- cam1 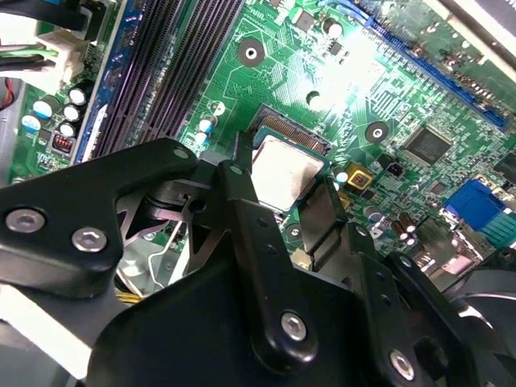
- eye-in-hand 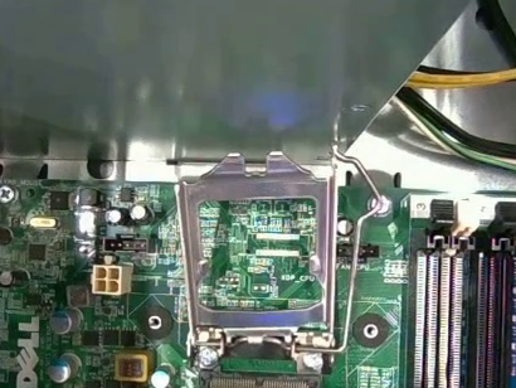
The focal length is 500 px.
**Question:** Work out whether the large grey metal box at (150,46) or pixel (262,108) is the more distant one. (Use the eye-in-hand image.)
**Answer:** pixel (262,108)

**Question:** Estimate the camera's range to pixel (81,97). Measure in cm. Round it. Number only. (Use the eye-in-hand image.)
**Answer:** 11

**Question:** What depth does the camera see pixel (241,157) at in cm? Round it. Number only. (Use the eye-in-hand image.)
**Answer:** 14

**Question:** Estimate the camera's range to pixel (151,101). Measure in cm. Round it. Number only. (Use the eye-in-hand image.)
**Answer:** 11

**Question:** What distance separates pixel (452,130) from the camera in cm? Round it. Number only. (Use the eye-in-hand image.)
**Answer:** 17

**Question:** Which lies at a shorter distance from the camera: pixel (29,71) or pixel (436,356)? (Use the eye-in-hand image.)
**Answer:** pixel (29,71)

